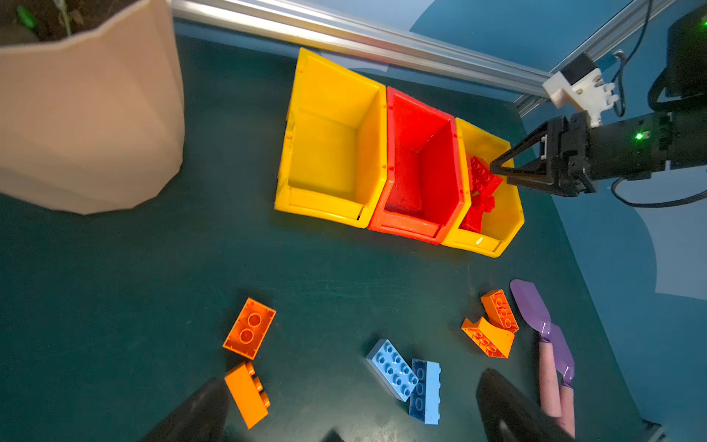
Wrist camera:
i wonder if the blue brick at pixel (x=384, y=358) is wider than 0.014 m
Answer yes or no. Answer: Yes
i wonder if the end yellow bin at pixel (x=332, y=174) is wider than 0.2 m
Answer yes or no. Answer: No
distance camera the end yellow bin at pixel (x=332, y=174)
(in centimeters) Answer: 35.4 cm
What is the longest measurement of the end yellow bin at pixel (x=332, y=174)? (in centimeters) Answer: 18.2 cm
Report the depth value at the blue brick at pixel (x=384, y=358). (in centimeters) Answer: 29.5 cm
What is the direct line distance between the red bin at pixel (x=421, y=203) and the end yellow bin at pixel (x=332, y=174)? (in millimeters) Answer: 153 mm
